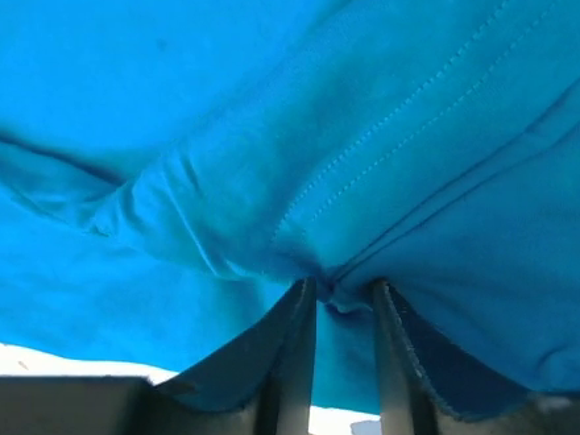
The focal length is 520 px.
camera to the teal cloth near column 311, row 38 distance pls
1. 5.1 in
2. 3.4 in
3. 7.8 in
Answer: 1. 5.1 in
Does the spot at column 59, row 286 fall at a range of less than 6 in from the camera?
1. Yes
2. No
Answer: 2. No
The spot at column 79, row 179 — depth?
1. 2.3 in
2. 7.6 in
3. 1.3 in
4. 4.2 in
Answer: 2. 7.6 in
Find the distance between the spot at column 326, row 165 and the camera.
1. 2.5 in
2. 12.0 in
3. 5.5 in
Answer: 3. 5.5 in
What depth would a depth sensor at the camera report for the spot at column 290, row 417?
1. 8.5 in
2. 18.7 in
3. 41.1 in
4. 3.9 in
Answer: 4. 3.9 in
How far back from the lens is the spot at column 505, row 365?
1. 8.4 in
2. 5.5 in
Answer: 2. 5.5 in
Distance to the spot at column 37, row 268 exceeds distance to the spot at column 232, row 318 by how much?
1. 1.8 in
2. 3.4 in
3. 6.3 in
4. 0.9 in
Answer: 1. 1.8 in
